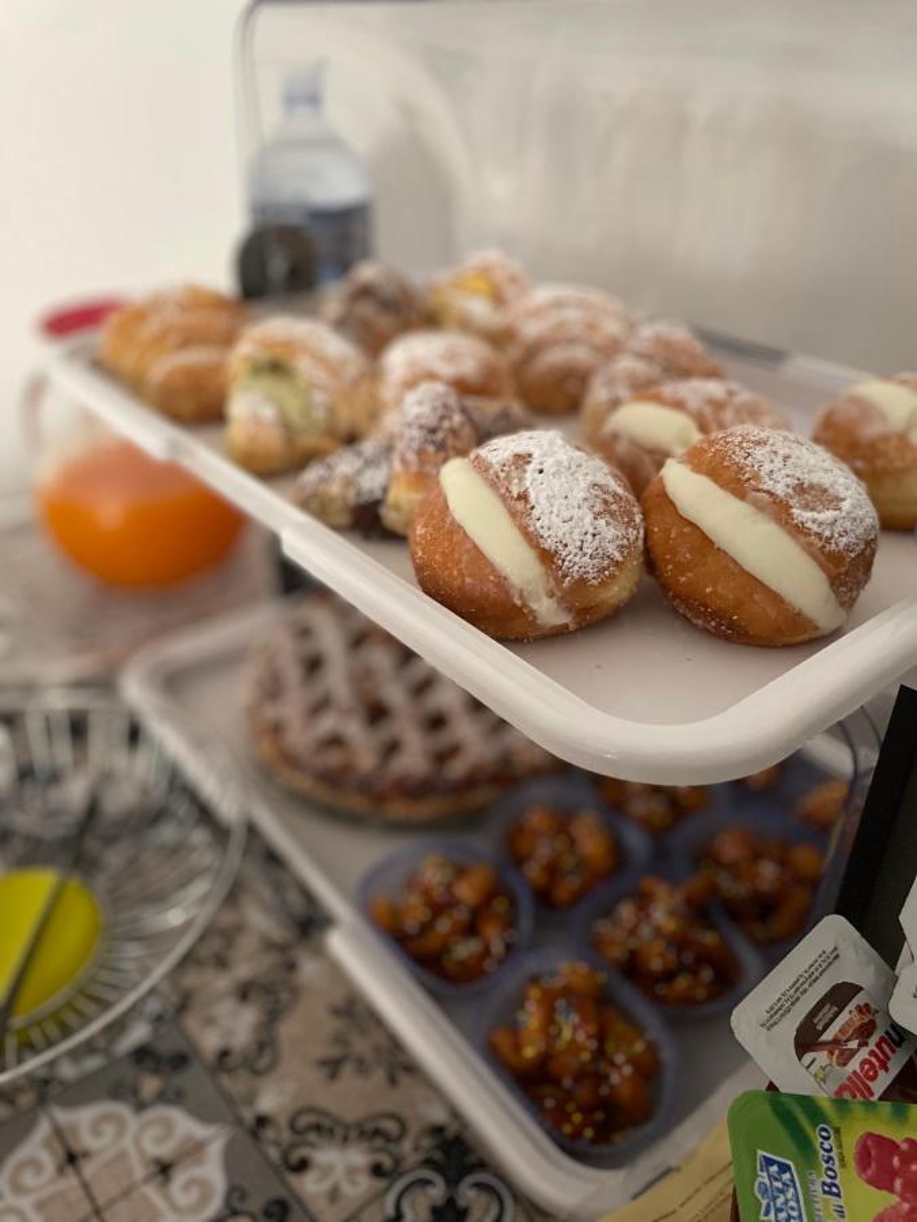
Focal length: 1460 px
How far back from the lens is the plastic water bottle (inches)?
42.8 inches

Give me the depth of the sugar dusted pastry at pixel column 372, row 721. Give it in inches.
40.3 inches

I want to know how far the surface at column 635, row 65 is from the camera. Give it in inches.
35.3 inches

